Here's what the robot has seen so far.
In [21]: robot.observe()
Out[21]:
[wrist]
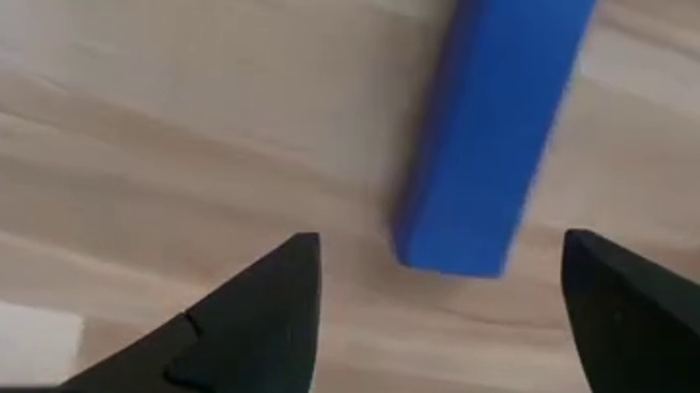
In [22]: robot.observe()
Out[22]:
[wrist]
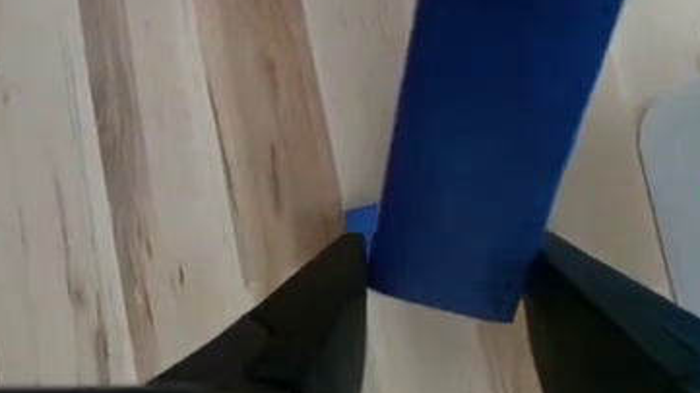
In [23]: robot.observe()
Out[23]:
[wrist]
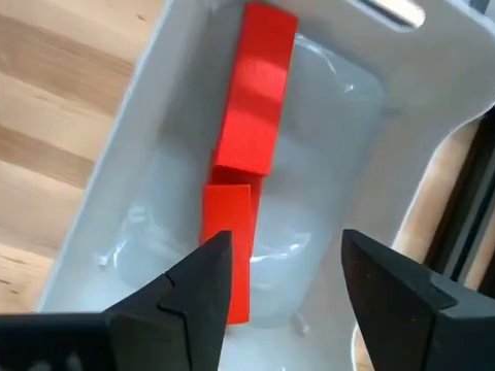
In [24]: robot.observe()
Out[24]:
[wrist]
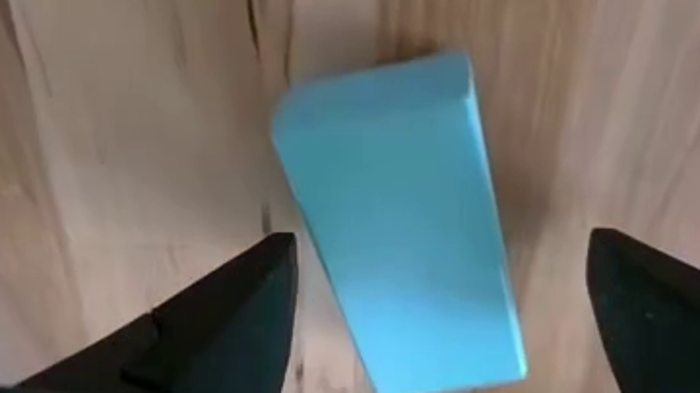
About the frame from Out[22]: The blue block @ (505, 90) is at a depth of 9 cm.
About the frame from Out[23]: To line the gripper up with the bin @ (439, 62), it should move 8 cm to the right and 6 cm up.
